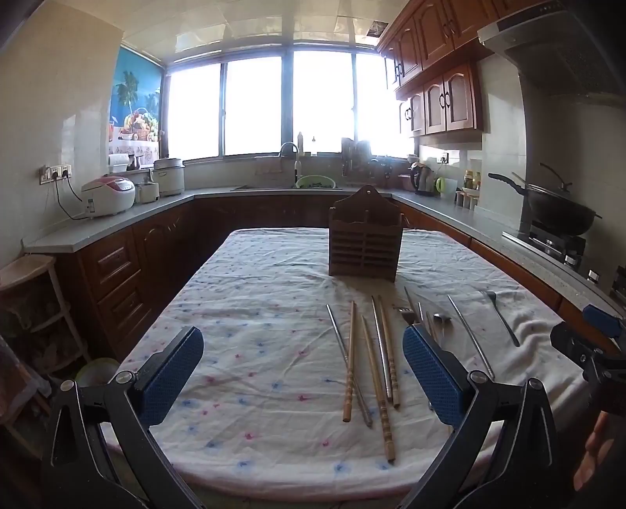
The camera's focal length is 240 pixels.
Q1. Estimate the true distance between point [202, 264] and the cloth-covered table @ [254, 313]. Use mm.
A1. 1589mm

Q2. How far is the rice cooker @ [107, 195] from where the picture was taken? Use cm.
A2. 93.6cm

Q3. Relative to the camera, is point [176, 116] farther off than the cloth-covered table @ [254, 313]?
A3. Yes

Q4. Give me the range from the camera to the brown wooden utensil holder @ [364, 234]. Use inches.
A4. 17.9in

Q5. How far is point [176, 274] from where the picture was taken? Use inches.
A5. 56.0in

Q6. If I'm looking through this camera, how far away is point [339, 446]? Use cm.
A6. 16.5cm

